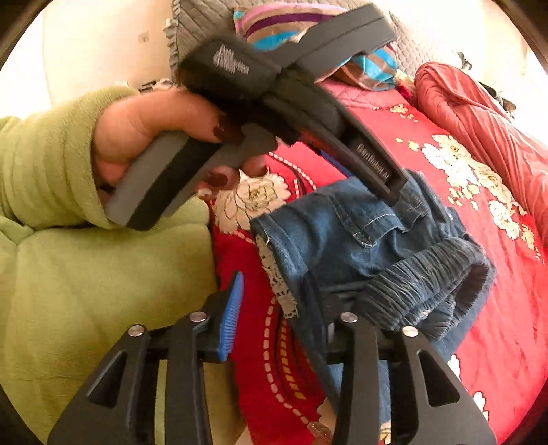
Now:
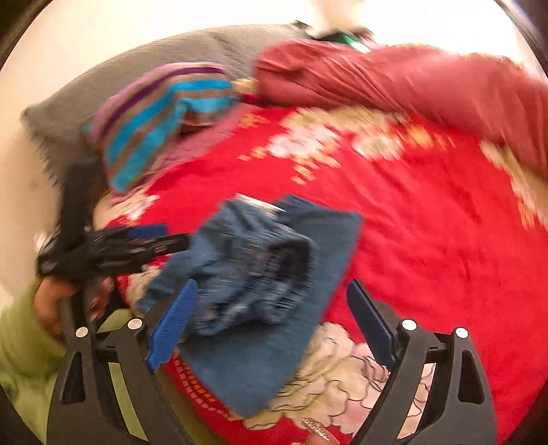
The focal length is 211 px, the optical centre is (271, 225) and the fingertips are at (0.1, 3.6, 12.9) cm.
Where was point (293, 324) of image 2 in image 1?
[437, 347]
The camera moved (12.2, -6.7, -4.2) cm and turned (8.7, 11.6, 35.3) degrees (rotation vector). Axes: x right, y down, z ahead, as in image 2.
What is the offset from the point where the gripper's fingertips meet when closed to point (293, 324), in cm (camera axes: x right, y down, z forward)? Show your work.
Same point in image 1: (437, 347)
Lens distortion: too large to triangulate
Estimated depth ≈ 16.6 cm
Right of the camera ≈ 1.9 cm
Down from the camera ≈ 8.5 cm
From the fingertips = (right, down, depth) - fingertips = (1.9, 8.5, 16.6) - (0.1, 3.6, 12.9) = (1.8, 4.9, 3.7) cm
Would the fingertips close on that exact spot? no
